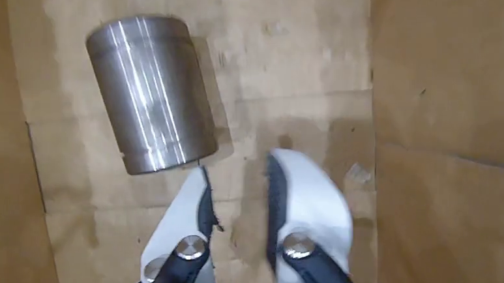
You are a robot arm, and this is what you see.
How wide is the metal cylinder at (144, 59), so I know how far to open the claw?
4.9 cm

Work out how long the metal cylinder at (144, 59) is.
7.2 cm

